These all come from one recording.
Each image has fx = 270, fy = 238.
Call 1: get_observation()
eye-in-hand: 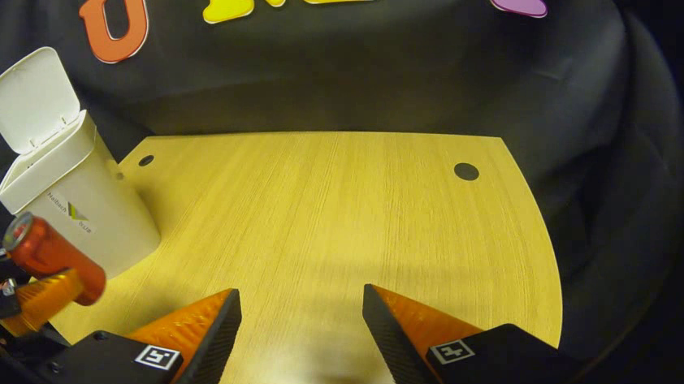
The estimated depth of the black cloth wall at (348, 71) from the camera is 47.8 cm.
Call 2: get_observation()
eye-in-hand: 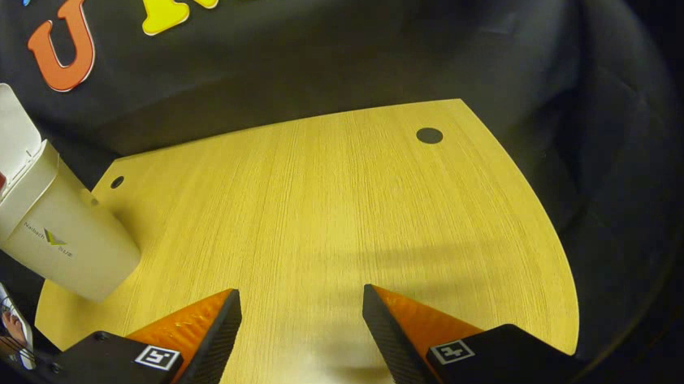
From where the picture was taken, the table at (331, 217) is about 40.7 cm away.
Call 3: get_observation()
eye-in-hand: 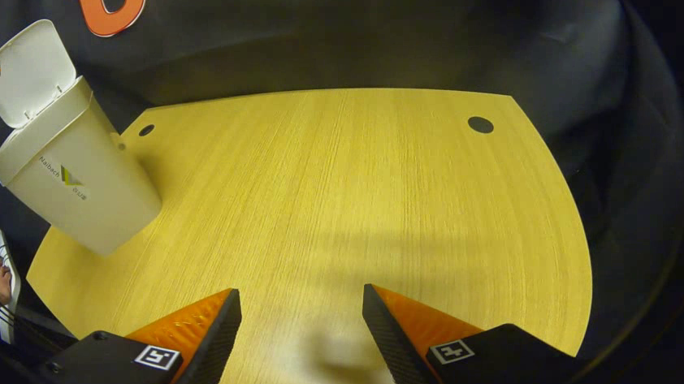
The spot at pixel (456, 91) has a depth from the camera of 53.8 cm.
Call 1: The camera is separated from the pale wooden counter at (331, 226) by 43.0 cm.
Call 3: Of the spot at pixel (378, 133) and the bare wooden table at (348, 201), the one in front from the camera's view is the bare wooden table at (348, 201).
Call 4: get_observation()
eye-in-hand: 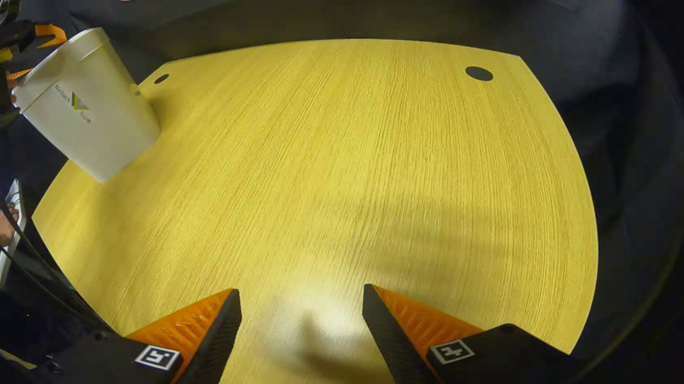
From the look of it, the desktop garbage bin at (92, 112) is 25.9 cm from the camera.
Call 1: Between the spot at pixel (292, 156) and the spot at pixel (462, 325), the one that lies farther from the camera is the spot at pixel (292, 156).
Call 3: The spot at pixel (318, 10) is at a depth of 38.3 cm.
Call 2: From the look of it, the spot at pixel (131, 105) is 46.0 cm from the camera.
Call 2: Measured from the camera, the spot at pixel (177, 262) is 36.9 cm away.
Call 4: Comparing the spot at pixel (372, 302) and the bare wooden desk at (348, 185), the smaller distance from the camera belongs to the spot at pixel (372, 302).
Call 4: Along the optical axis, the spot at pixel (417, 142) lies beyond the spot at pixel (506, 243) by 8.5 cm.
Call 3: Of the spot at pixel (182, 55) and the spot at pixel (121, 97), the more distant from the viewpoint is the spot at pixel (121, 97).
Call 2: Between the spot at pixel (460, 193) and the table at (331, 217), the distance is 21.8 cm.
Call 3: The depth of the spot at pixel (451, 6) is 34.2 cm.
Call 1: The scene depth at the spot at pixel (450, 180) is 48.8 cm.
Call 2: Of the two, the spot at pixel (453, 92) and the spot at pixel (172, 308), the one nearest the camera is the spot at pixel (172, 308).
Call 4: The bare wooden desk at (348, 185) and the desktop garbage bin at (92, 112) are 43.3 cm apart.
